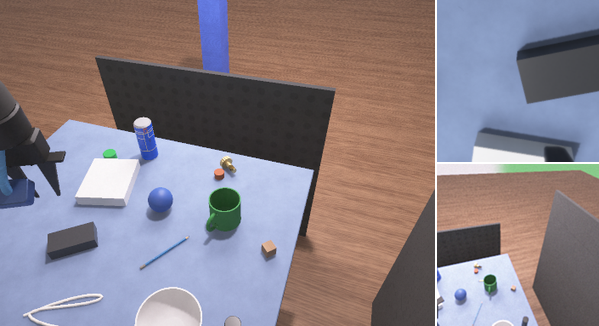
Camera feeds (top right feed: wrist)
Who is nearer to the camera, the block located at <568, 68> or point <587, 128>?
block located at <568, 68>

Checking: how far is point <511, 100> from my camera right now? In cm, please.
38.6

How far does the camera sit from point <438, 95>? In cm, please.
38.6

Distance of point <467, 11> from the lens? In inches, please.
13.2

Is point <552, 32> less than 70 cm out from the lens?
Yes.

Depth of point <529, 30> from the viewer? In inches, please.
13.5

